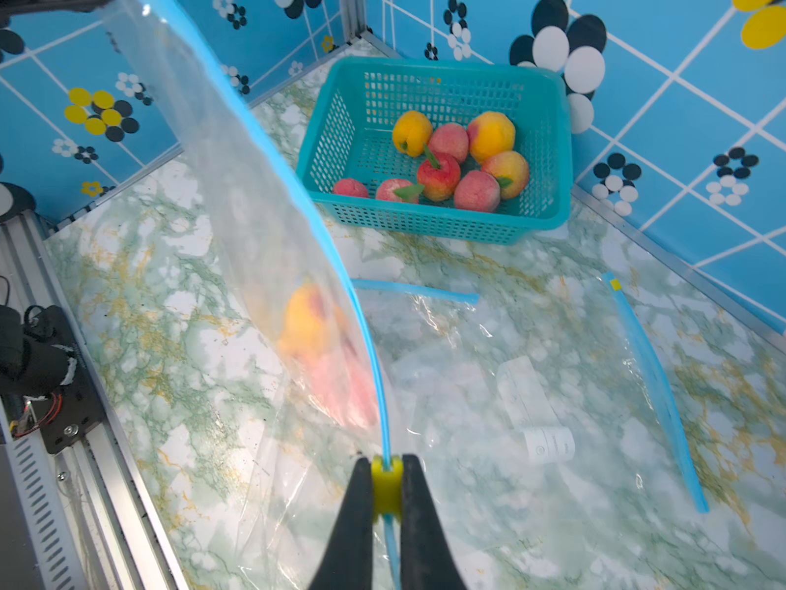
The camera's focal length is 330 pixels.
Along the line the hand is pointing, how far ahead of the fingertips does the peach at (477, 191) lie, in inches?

15.7 inches or so.

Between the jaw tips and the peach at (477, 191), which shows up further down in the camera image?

In the camera image, the jaw tips appear further down.

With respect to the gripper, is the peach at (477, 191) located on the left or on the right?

Right, I think.

